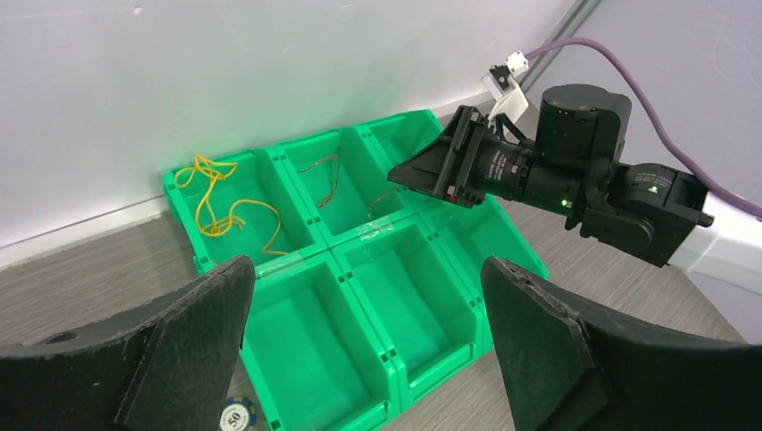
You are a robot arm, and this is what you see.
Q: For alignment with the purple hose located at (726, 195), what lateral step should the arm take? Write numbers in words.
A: Twenty-nine centimetres to the right.
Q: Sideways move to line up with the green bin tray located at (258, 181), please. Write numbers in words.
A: Sixteen centimetres to the left.
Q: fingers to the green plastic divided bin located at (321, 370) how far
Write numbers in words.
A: Thirty-two centimetres.
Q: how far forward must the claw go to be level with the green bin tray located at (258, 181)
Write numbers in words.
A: Twenty-eight centimetres.
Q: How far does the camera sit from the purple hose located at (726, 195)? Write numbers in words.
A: Thirty-two centimetres.
